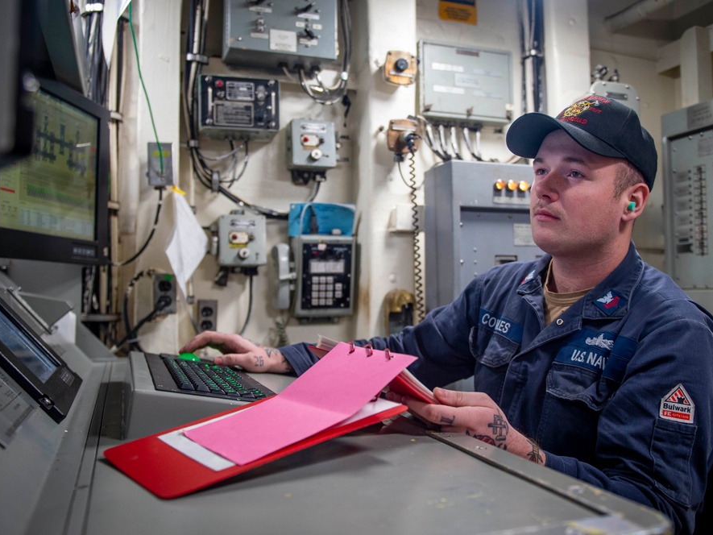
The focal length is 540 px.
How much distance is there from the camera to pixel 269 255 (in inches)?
105

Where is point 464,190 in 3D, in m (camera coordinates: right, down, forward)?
(0.49, -0.35, 2.45)

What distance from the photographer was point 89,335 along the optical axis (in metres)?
1.68

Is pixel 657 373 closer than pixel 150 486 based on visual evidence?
No

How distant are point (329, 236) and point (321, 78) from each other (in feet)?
2.74

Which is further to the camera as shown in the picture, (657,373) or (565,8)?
(565,8)

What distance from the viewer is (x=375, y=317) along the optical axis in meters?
2.56

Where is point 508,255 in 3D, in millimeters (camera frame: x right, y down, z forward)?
(734, -60, 2583)

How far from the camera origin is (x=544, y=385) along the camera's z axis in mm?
1121

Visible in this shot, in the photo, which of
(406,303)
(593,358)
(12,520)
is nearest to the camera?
(12,520)

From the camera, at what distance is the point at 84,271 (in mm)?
2036

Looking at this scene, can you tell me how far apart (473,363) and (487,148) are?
1.81 metres

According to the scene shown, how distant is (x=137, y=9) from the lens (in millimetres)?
2199

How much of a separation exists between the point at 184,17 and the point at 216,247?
1.10 metres

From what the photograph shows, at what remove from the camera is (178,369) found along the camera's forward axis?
1.05 meters

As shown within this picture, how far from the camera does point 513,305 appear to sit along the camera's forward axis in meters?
1.31

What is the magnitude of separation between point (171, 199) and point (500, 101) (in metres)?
1.80

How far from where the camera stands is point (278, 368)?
1317mm

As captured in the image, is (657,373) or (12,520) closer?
(12,520)

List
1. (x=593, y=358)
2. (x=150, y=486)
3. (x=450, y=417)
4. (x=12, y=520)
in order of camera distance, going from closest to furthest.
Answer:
(x=12, y=520), (x=150, y=486), (x=450, y=417), (x=593, y=358)

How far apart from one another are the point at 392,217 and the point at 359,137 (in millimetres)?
470

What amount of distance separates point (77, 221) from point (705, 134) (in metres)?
3.04

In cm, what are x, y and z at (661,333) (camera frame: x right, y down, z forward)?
(54, 12, 93)
